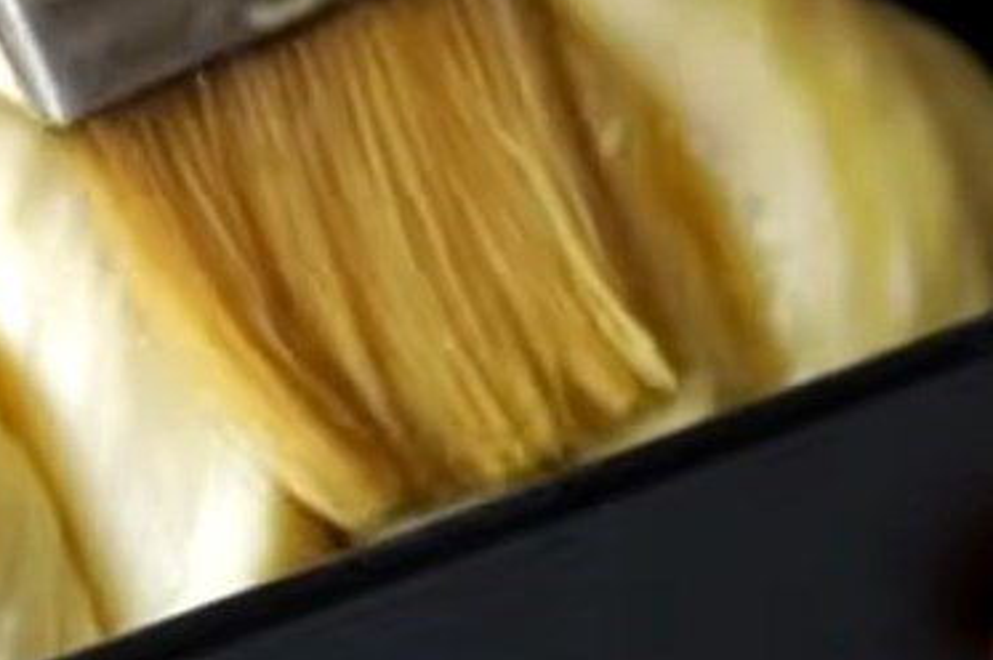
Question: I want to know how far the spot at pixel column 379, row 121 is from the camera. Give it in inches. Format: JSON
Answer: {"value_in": 31.3}

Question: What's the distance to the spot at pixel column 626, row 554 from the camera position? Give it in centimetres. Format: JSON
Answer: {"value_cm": 75.7}

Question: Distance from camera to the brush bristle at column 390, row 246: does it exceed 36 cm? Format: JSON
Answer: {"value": true}

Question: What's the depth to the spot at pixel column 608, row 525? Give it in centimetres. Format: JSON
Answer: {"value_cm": 75.4}

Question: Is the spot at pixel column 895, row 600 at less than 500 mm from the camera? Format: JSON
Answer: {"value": false}

